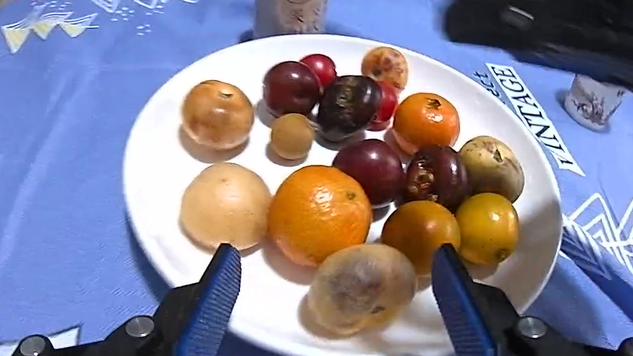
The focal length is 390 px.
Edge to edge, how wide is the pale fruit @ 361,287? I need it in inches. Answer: My estimate is 1.8 inches.
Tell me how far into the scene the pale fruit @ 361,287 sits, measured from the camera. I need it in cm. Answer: Depth: 13.8 centimeters.
